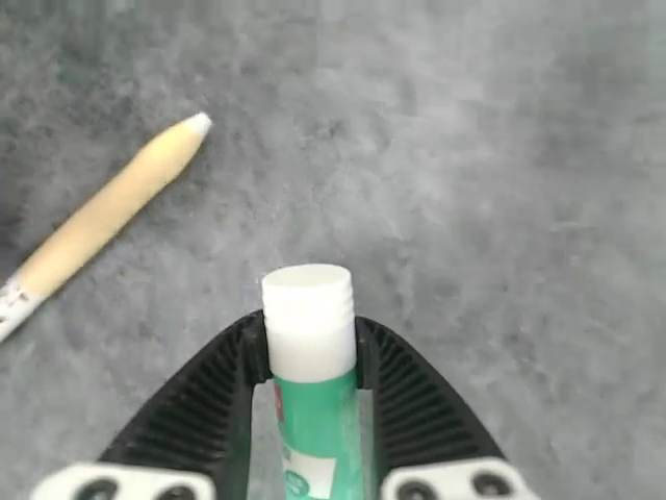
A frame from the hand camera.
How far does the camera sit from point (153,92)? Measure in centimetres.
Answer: Approx. 13.8 cm
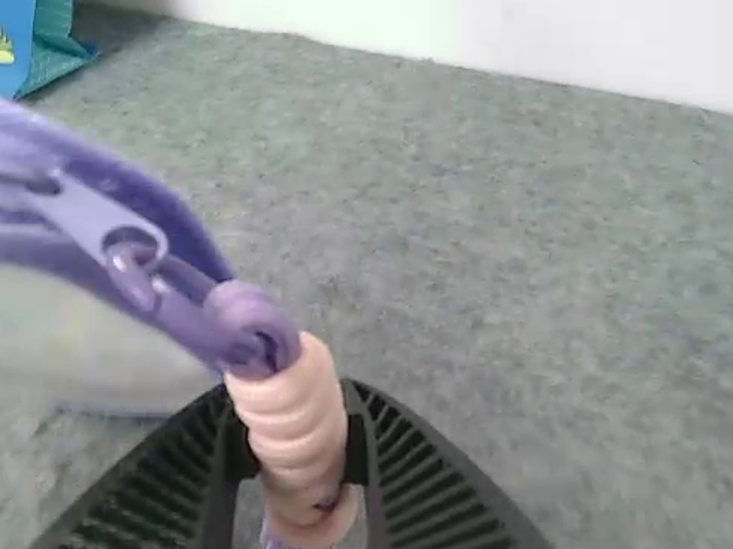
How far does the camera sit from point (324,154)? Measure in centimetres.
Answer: Approx. 38.5 cm
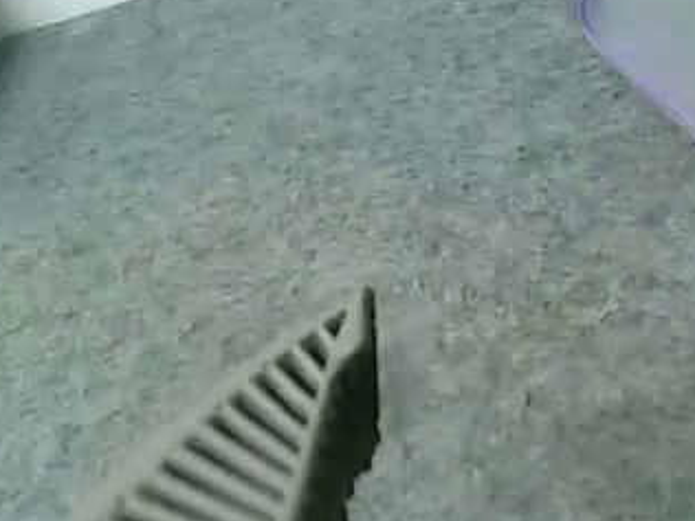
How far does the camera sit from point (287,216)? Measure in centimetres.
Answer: Approx. 39.4 cm
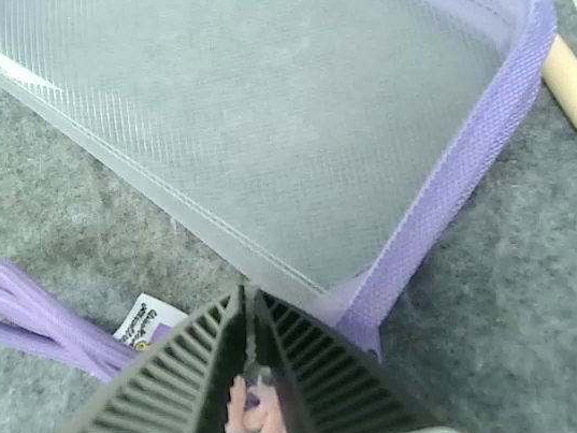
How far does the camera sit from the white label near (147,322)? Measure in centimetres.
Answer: Approx. 14.0 cm
